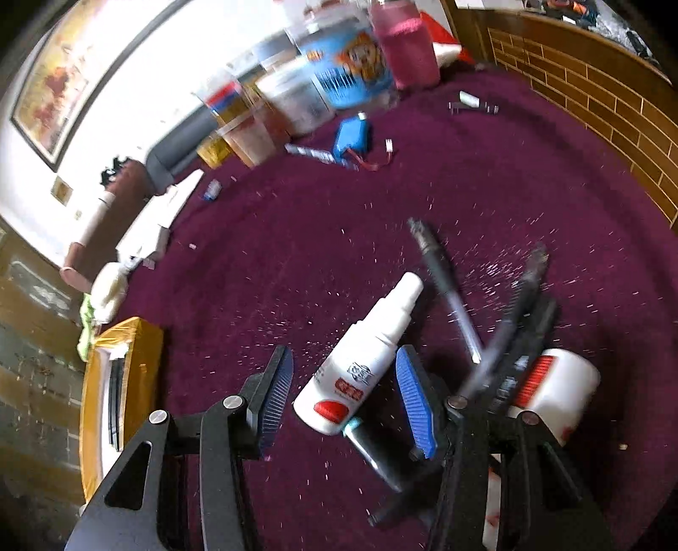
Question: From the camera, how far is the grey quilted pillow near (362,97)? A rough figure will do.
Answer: not visible

Question: what is distance of the point at (250,449) to the camera
A rough figure will do.
Answer: 6 centimeters

Question: What's the distance from my viewpoint to the black pen near (449,288)? A rough figure will do.
Answer: 15 centimeters

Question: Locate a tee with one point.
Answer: not in view

